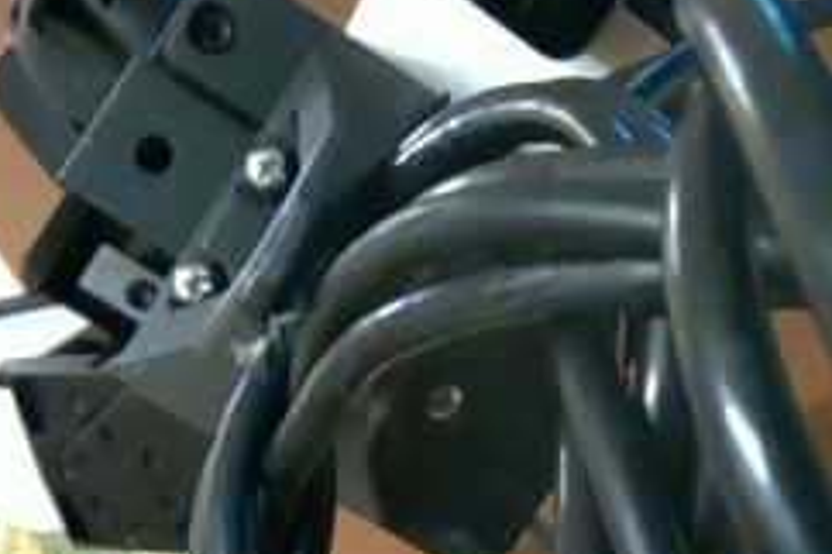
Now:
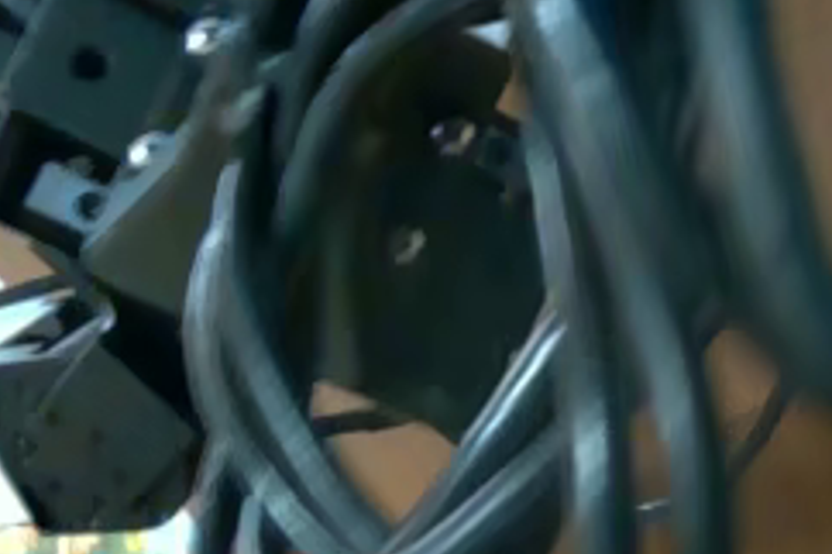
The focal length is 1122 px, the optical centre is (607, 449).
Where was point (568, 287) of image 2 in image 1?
moved
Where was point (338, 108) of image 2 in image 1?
moved
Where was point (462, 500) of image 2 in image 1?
moved
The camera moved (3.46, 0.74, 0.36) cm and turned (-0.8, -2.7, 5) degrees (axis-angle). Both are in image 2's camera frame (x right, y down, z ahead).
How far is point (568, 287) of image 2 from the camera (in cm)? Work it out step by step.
Match in image 1: it moved, so can't triangulate
Depth ~ 10.0 cm
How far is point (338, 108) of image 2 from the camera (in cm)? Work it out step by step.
Match in image 1: it moved, so can't triangulate
Depth ~ 13.7 cm
